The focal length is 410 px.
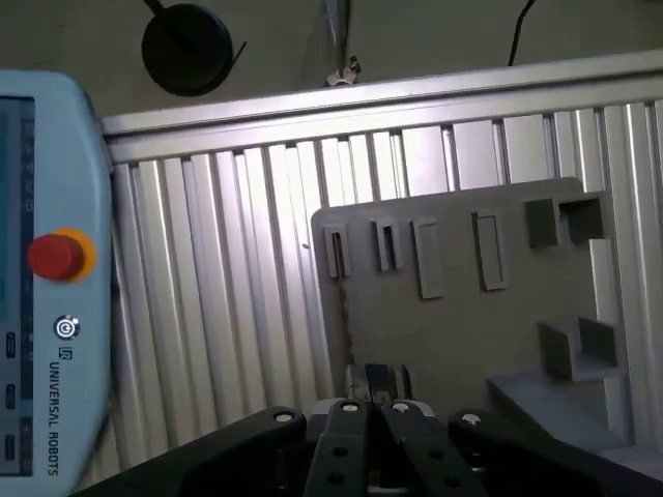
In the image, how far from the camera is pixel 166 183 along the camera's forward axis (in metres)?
0.31

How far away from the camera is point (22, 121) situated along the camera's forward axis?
27.3cm

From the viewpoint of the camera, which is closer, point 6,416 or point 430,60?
point 6,416

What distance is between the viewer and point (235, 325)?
0.31 m

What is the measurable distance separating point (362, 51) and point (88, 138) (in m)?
1.00

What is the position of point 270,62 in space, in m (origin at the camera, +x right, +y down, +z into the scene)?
(-0.168, -0.521, 1.115)

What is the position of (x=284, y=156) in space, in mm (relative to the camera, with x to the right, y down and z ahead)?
(-36, -72, 309)

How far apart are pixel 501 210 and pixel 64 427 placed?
347 millimetres

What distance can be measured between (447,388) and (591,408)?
115 mm

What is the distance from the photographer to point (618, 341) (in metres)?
0.28

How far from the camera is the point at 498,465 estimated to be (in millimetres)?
105

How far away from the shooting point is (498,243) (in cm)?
29.9

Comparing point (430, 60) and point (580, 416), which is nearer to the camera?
point (580, 416)

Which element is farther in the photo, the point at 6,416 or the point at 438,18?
the point at 438,18

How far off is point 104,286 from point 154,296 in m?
0.04

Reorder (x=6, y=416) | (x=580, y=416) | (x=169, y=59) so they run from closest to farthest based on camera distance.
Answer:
(x=580, y=416), (x=6, y=416), (x=169, y=59)

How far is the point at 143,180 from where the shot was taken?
0.31m

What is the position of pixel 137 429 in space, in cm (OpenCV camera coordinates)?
(-15.0, 13.5, 31.2)

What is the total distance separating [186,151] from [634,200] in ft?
1.13

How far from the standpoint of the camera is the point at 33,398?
27.8 centimetres

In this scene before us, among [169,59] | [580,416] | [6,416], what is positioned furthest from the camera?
[169,59]

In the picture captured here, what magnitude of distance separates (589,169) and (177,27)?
1.10 meters

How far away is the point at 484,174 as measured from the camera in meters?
0.31
